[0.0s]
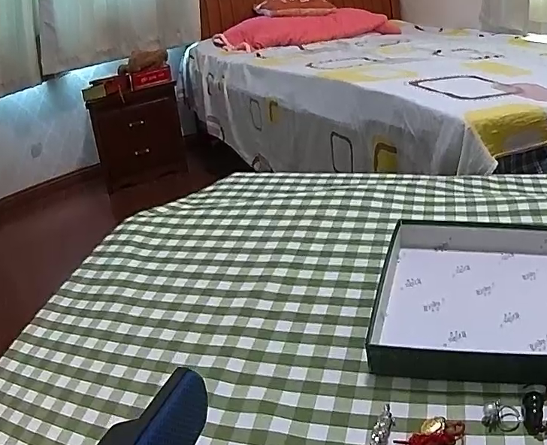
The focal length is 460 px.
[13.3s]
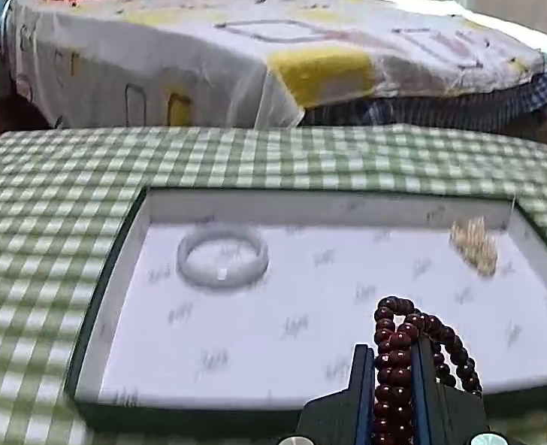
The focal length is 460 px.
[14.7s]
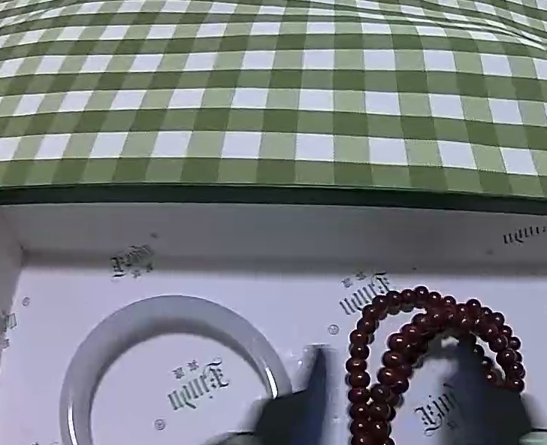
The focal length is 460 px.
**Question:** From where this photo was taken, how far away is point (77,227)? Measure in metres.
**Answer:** 0.14

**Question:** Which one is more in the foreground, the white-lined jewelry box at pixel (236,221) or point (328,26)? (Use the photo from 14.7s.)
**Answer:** white-lined jewelry box at pixel (236,221)

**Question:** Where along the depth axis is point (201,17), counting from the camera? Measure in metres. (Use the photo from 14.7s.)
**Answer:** 0.24

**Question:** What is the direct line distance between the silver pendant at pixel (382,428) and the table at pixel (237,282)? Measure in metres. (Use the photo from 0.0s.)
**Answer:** 0.25

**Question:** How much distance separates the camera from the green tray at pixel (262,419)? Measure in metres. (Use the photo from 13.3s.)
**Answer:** 0.21

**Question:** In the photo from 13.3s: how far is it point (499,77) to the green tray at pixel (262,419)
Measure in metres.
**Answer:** 1.25

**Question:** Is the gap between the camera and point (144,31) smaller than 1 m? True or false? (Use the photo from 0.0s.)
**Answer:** false

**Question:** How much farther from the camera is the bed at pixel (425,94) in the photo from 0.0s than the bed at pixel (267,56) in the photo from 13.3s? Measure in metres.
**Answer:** 0.23

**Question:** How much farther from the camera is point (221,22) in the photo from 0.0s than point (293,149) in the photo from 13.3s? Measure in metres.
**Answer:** 1.91

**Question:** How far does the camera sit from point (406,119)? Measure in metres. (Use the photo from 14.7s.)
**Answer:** 0.19

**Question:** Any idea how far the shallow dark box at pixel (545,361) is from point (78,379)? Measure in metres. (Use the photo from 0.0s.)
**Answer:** 0.41

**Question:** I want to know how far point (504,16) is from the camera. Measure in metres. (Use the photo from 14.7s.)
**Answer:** 0.27

